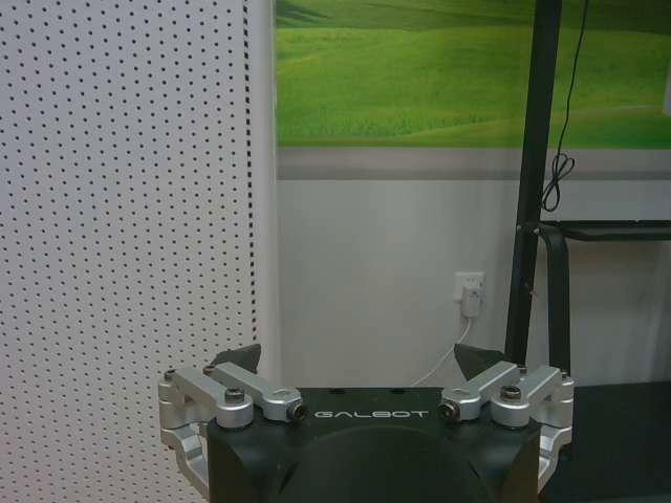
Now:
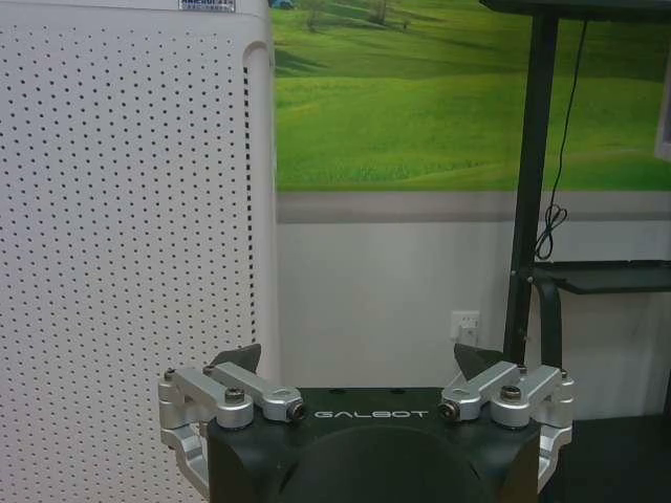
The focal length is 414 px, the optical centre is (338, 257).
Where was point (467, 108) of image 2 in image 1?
[471, 61]
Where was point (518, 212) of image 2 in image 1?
[523, 169]
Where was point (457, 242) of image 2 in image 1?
[461, 201]
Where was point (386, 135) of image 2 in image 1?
[388, 89]
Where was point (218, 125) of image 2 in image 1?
[217, 31]
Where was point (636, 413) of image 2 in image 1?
[644, 379]
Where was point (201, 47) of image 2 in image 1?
out of view
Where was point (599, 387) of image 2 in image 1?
[605, 352]
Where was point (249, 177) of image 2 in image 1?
[249, 90]
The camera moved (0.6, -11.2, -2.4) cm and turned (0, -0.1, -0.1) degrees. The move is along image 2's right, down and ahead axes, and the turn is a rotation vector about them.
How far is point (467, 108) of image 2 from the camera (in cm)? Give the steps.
In image 1: (471, 61)
Lens distortion: small
Without the rotation = (471, 61) rotated by (0, 0.1, 0.1) degrees = (472, 61)
Parallax in y = 61 − 108 = -47 px
Pixels from centre = 61 − 257 = -196 px
Depth = (focal length × move down − pixels from centre × move ahead) ÷ parallax = (414 × (-11.2) − (-196) × (-2.4)) ÷ (-47) = (-4636.8 − 470.4) ÷ (-47) = -5107.2 ÷ (-47) = 108.7 cm
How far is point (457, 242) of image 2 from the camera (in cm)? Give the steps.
In image 1: (461, 201)
Lens distortion: small
Without the rotation = (461, 201) rotated by (0, 0.1, 0.1) degrees = (462, 201)
Parallax in y = 201 − 242 = -41 px
Pixels from centre = 201 − 257 = -56 px
Depth = (focal length × move down − pixels from centre × move ahead) ÷ parallax = (414 × (-11.2) − (-56) × (-2.4)) ÷ (-41) = (-4636.8 − 134.4) ÷ (-41) = -4771.2 ÷ (-41) = 116.4 cm
